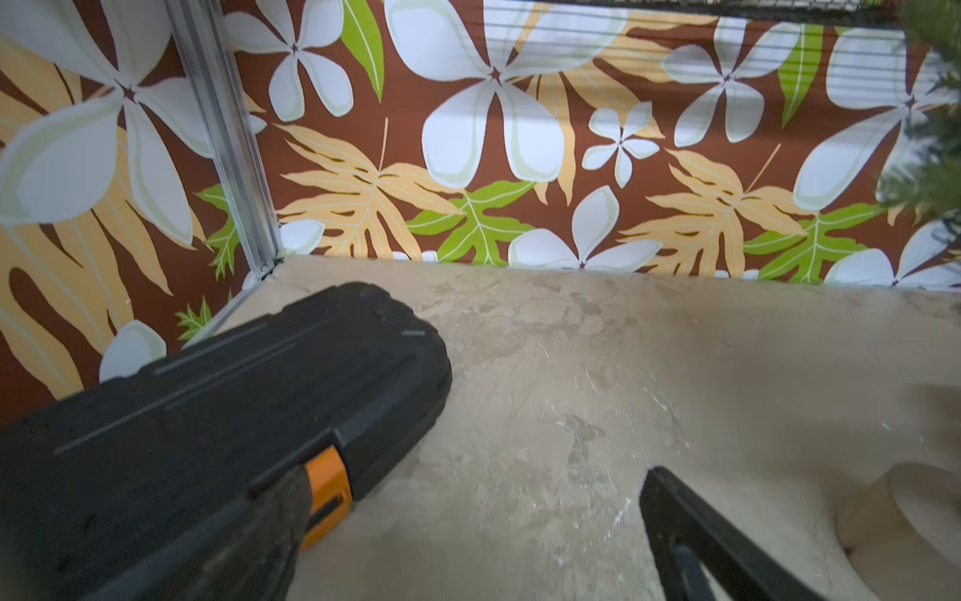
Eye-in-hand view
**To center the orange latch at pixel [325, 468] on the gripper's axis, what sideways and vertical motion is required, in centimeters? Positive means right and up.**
-8.1, -6.8

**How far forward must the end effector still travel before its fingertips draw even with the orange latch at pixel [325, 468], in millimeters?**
58

